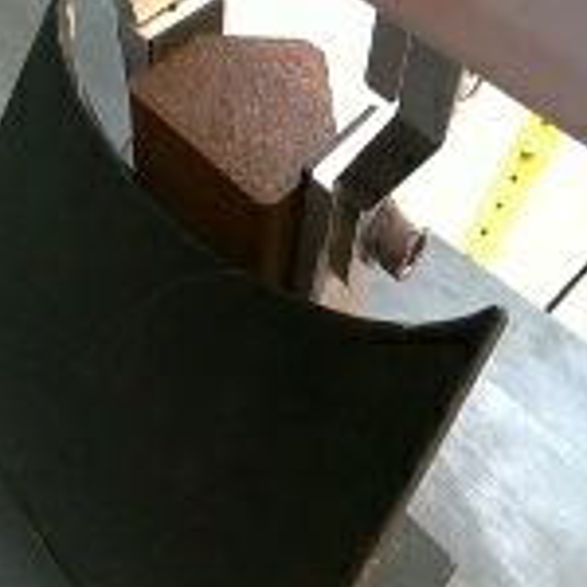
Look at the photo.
Query: Hey, which is nearer the camera, the surface at (205, 205) or the surface at (436, 502)?
Result: surface at (205, 205)
Query: Tell me the distance from the viewpoint to the surface at (232, 150). In cm, please. Round it. Digits only.
Result: 12
Query: For this image, is the surface at (405, 107) less than 7 centimeters away from the camera?
Result: no
Query: From where this photo was taken, how far away is the surface at (264, 107) (cm)? Round it. Digits only.
Result: 12
Query: How much distance lies between the surface at (424, 311) and the surface at (405, 107), point to point (cm)? Round it. Digits only.
Result: 33
